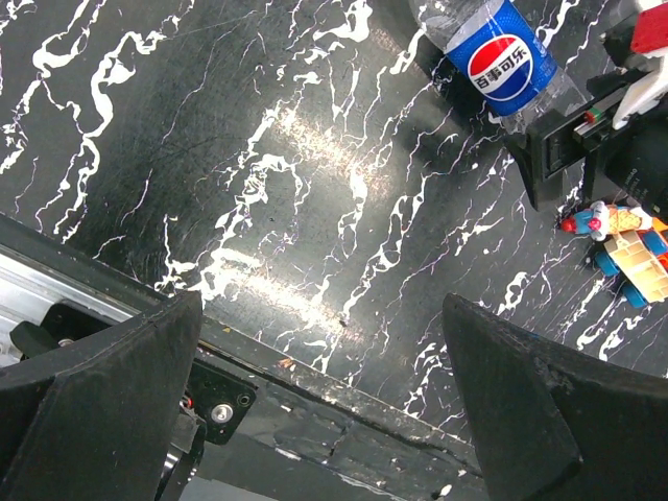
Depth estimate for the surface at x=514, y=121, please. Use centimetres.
37.3 centimetres.
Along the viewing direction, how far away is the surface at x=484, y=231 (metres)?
Depth: 0.422 metres.
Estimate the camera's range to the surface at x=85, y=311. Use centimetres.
It's roughly 35.0 centimetres from the lens.
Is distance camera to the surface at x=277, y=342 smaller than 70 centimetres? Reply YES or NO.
YES
